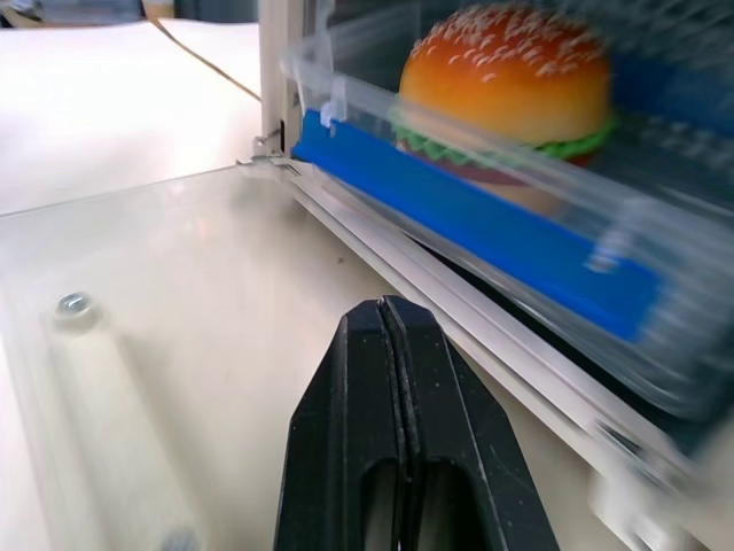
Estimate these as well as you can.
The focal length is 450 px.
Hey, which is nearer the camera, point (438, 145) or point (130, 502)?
Point (130, 502)

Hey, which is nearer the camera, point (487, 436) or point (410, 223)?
Point (487, 436)

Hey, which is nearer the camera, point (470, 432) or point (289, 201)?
Point (470, 432)

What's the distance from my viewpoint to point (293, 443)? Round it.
Roughly 0.06 meters

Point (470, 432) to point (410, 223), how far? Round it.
Roughly 0.14 meters

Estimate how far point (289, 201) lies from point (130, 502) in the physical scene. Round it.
Roughly 0.19 meters

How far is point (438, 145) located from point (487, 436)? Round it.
Roughly 0.13 meters

